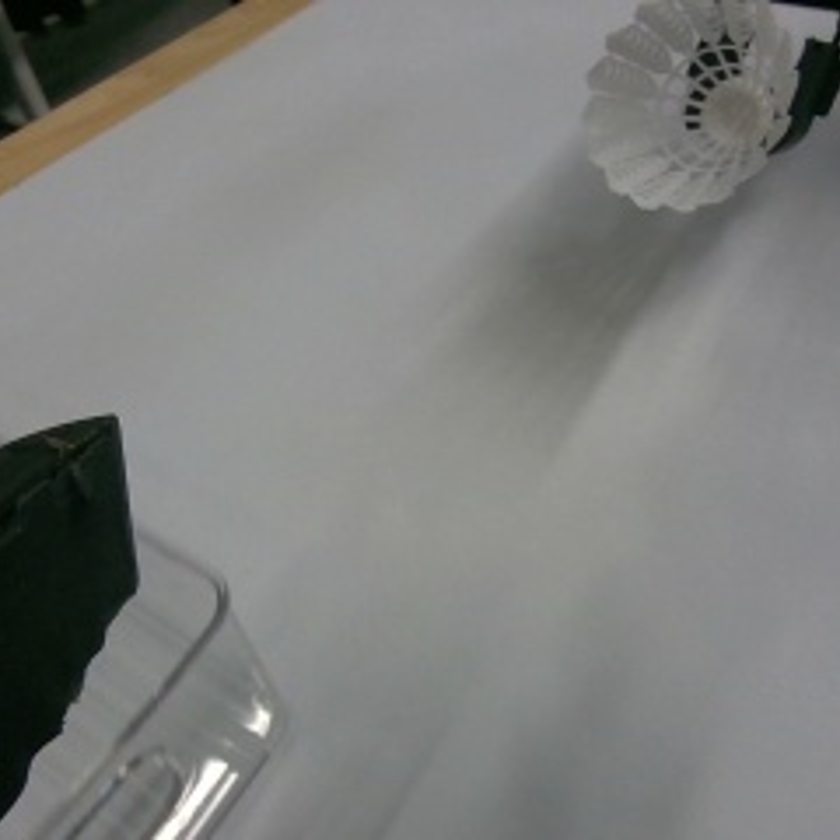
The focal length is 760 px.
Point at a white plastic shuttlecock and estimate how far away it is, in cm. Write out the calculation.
Location: (694, 71)
Edge pixels: (589, 105), (789, 105)
Size in pixels = 789 - 589 = 200 px
Real size ≈ 7.0 cm
Distance from the camera = focal length × real size / size in pixels = 760 × 7.0 / 200 = 26.6 cm
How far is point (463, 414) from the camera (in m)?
0.302
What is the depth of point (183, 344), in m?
0.339
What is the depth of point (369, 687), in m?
0.233
